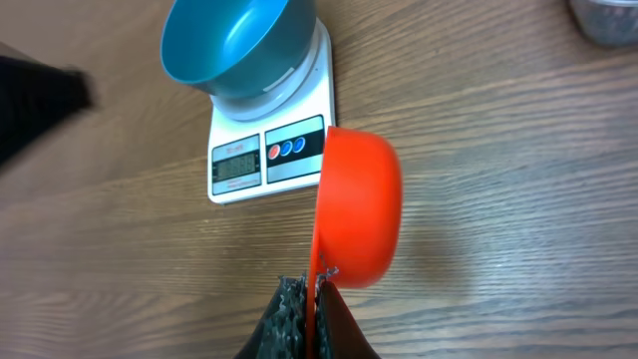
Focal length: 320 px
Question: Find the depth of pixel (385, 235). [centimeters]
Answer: approx. 9.8 centimeters

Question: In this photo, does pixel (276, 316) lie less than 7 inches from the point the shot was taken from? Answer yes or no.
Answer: yes

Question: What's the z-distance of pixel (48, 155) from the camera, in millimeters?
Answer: approx. 639 millimeters

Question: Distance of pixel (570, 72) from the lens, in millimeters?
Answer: approx. 232 millimeters

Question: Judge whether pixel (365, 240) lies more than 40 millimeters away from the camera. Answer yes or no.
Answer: yes

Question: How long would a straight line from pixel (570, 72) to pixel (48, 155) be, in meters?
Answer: approx. 0.826 meters

